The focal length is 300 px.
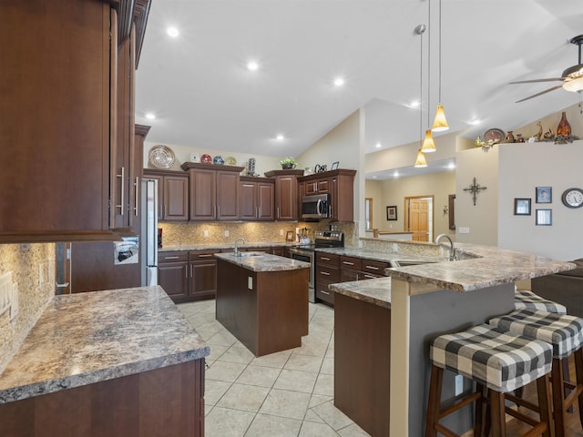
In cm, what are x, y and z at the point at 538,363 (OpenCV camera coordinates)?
(111, 65, 133)

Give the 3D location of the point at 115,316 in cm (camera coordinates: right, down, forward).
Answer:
(-85, 47, 143)

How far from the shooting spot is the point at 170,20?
2994 millimetres

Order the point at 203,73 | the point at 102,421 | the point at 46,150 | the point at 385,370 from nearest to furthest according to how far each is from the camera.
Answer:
the point at 46,150, the point at 102,421, the point at 385,370, the point at 203,73

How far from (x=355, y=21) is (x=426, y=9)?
712 millimetres

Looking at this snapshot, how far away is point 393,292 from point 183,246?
442 centimetres

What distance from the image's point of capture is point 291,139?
589 cm

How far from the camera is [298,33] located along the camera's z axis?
333 centimetres

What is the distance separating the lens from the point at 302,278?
3.22 m

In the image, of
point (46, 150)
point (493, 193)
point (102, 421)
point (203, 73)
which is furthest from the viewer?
point (493, 193)

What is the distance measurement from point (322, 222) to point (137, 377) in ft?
16.9

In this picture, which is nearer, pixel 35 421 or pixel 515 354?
pixel 35 421

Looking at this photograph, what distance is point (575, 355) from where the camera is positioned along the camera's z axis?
1.74 m

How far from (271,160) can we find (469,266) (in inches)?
207

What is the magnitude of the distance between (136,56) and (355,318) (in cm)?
183

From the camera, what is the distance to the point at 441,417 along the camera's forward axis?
1.52m

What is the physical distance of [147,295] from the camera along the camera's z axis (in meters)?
1.84

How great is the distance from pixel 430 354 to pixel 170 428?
1.25 metres

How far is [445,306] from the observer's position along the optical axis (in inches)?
65.8

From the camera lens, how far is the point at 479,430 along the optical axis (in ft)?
5.59

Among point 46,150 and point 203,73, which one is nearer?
point 46,150

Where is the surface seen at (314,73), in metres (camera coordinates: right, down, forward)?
(0.32, -1.99, 4.06)

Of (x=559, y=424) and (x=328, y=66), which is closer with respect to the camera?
(x=559, y=424)
